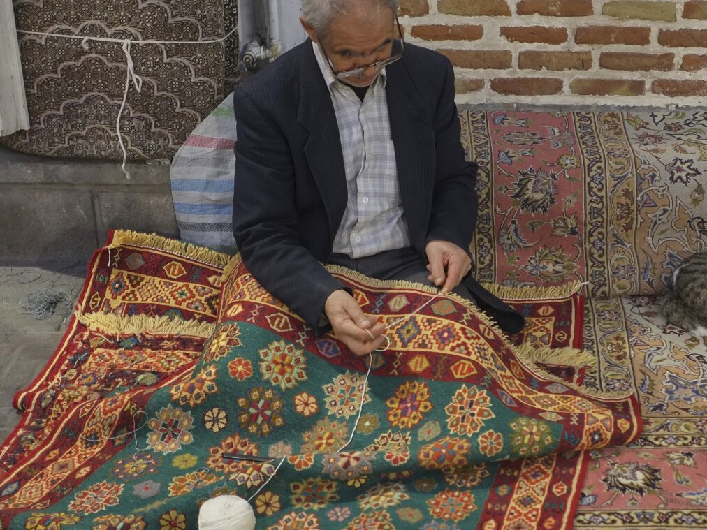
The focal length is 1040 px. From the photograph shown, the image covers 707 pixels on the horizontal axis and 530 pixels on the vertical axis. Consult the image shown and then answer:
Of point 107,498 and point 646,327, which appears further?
point 646,327

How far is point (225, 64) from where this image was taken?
4.27 meters

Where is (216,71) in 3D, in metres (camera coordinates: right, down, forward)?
(-0.55, -0.77, 4.18)

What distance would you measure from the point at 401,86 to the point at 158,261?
1257 millimetres

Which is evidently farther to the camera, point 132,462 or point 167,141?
point 167,141

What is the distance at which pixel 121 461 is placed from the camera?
314cm

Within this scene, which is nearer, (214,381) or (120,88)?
(214,381)

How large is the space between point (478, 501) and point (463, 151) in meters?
1.26

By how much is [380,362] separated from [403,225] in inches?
19.7

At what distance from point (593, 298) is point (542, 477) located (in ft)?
3.89

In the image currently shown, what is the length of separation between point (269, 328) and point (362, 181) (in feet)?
1.86

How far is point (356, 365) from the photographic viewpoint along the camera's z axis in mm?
3190

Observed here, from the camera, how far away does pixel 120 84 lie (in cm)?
421

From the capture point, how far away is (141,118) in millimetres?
4259

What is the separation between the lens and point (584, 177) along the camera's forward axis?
3959 millimetres

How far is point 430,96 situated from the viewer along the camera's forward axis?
132 inches

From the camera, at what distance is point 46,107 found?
14.1 feet

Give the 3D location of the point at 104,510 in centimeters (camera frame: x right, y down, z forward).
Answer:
(-69, 68, 296)

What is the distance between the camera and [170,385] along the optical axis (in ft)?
10.5

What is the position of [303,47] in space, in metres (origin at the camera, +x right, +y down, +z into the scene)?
(-0.16, -0.69, 3.29)

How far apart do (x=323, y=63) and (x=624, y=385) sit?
4.78 ft
